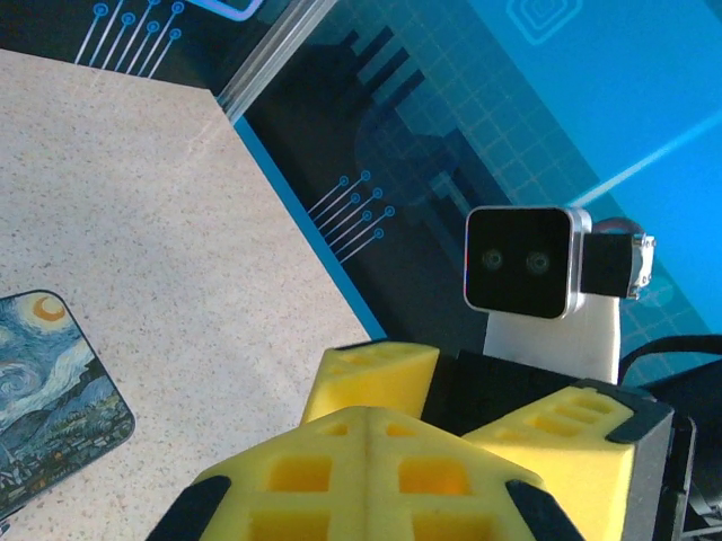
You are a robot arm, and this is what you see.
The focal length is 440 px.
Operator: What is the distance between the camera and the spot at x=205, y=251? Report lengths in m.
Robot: ~0.564 metres
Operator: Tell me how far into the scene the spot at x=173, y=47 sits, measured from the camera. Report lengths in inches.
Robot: ~25.6 inches
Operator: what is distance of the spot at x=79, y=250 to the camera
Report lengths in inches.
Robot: ~17.3 inches
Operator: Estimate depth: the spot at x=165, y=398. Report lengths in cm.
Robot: ~42.3 centimetres
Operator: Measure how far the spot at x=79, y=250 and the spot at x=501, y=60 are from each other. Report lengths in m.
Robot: ~0.581 metres
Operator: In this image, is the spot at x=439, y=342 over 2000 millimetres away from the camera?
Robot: No
